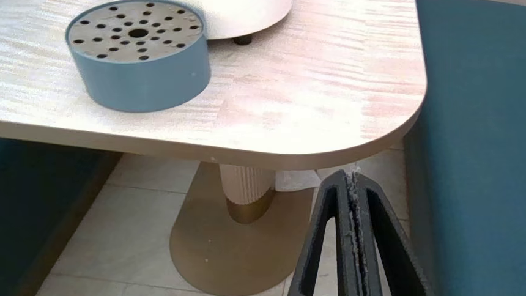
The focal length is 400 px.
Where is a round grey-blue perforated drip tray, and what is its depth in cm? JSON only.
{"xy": [135, 40], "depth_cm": 35.3}
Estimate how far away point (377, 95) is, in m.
0.397
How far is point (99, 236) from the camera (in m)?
1.140
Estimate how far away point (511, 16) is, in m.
1.239
